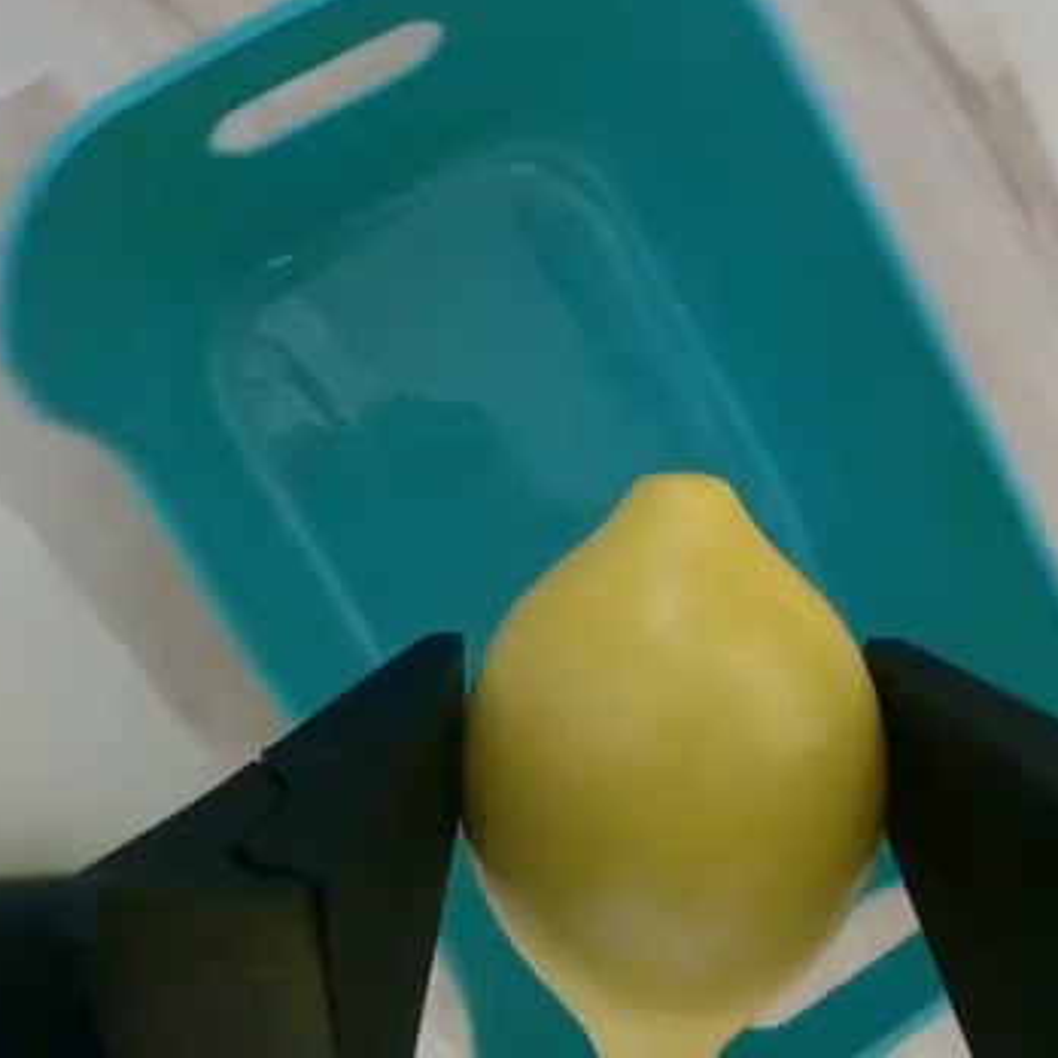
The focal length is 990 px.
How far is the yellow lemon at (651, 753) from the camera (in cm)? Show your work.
Actual size ≈ 4.2 cm
Edges: (519, 601), (818, 946)
Apparent size = √((818 - 519)² + (946 - 601)²) = 457 px
Depth = focal length · actual size / apparent size = 990 · 4.2 / 457 = 9.1 cm
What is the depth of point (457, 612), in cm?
18.3
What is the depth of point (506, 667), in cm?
9.5
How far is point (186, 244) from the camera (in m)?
0.158
